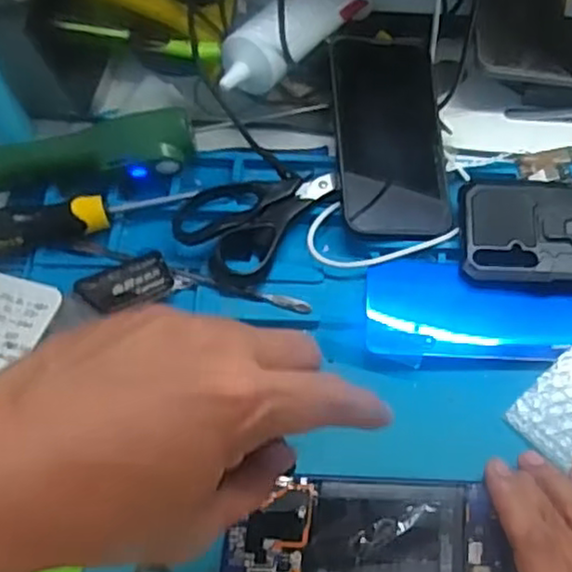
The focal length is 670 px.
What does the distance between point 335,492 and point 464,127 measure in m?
0.30

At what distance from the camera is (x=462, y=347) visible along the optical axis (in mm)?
403

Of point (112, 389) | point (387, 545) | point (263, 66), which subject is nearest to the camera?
point (112, 389)

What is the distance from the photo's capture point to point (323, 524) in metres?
0.36

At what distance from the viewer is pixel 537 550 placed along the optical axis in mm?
290

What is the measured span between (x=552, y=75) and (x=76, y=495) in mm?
436

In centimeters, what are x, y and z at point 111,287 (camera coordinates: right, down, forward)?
(-10.3, 0.5, 45.3)

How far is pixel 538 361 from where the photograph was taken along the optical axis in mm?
390

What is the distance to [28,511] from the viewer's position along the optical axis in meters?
0.21

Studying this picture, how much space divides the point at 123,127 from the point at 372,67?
0.17 m

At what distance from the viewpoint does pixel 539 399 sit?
0.38 metres

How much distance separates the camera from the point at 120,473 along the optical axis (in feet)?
0.72

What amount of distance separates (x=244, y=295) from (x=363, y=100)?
15.9 cm

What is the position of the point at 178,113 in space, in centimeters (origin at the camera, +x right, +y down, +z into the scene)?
(-6.4, -10.9, 48.5)

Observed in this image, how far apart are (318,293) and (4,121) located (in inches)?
9.56

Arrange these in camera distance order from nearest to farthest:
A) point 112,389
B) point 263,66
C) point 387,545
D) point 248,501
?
point 112,389 < point 248,501 < point 387,545 < point 263,66

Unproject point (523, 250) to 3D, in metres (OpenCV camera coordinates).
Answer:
(0.156, -0.023, 0.420)

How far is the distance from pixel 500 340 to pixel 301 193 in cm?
16.7

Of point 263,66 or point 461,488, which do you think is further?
point 263,66

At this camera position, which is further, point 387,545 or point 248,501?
point 387,545

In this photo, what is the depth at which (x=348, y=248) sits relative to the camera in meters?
0.46

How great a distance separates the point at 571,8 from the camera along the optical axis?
0.48 m
